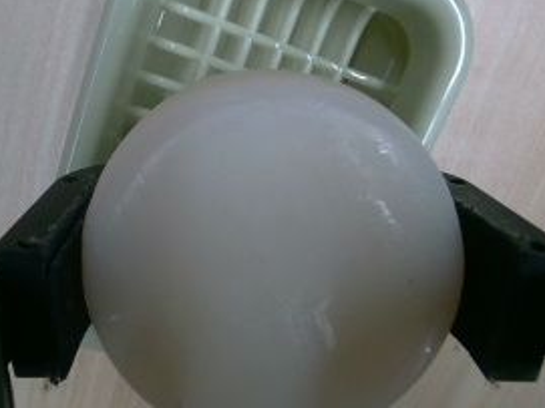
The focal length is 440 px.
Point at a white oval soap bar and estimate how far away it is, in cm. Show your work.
Position in the image: (274, 240)
Edge pixels: (85, 240), (459, 240)
Span in pixels = 459 − 85 = 374 px
True span ≈ 6.3 cm
Depth = focal length × true span / span in pixels = 440 × 6.3 / 374 = 7.4 cm
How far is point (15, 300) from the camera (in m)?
0.068
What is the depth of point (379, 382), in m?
0.072
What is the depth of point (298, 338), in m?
0.070
